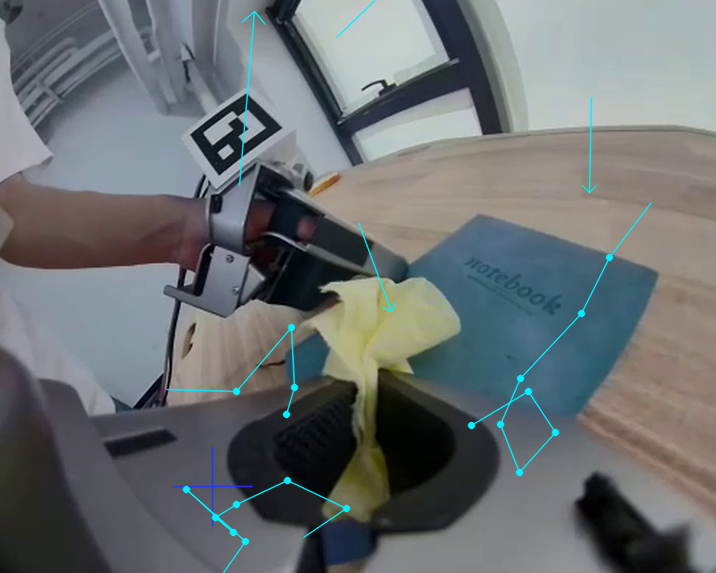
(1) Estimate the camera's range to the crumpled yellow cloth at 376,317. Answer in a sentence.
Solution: The crumpled yellow cloth at 376,317 has a depth from the camera of 10.9 cm.
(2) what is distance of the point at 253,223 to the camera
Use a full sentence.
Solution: The camera's distance to the point at 253,223 comes out to 14.0 cm.
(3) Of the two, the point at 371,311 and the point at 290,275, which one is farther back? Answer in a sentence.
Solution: Comparing how far the point at 371,311 and the point at 290,275 are from the camera, the farther is the point at 290,275.
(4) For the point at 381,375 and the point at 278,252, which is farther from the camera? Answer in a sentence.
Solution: Of the pair the point at 381,375 and the point at 278,252, the one farther out is the point at 278,252.
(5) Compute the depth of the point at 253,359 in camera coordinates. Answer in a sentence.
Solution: Seen from the camera, the point at 253,359 lies at a depth of 21.0 cm.
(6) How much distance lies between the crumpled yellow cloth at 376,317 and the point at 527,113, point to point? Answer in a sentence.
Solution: The estimated distance from the point at 527,113 to the crumpled yellow cloth at 376,317 is 88.5 cm.
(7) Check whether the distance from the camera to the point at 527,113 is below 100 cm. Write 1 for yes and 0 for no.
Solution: 1
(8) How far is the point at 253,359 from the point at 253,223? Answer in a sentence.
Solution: The segment joining the point at 253,359 and the point at 253,223 has a length of 14.1 cm.
